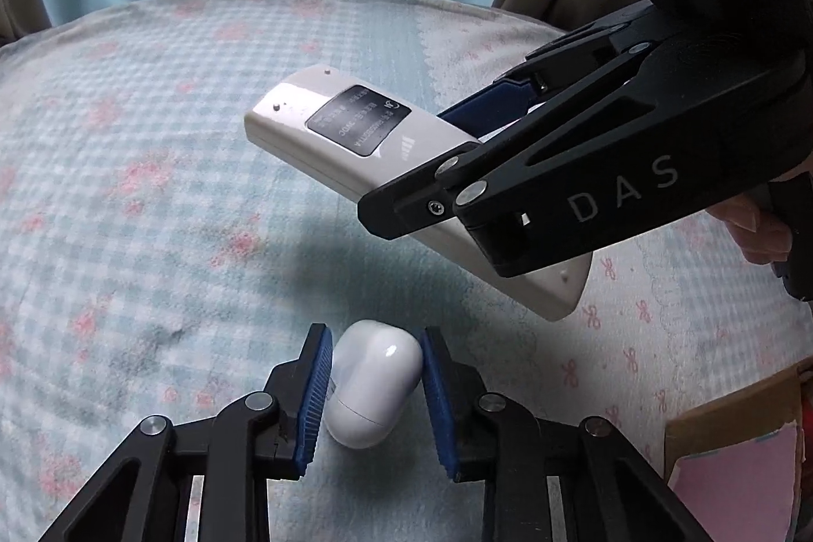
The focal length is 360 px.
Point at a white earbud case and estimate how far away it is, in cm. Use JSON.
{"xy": [369, 384], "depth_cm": 8.9}
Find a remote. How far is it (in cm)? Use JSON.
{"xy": [352, 145], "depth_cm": 13.1}
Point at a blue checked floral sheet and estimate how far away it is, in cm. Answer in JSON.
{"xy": [86, 237], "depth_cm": 16.1}
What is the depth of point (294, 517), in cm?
11.1
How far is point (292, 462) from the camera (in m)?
0.063
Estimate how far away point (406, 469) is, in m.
0.129
